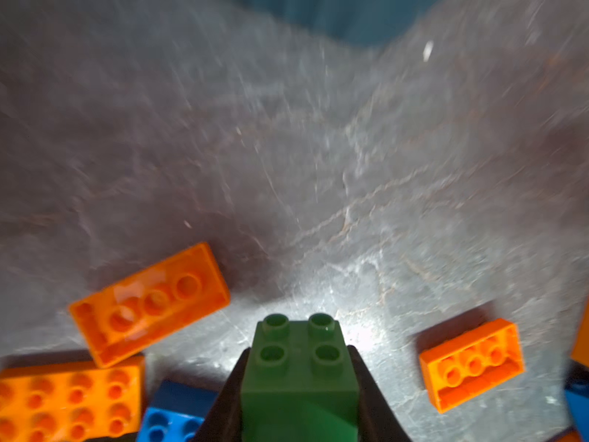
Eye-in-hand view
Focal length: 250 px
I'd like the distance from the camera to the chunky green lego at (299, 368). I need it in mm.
75
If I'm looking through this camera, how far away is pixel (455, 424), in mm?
169
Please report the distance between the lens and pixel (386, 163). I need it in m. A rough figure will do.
0.15
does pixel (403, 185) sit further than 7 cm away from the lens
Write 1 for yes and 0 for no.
1
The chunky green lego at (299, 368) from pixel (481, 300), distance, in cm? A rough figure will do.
16
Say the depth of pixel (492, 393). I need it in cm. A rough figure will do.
17
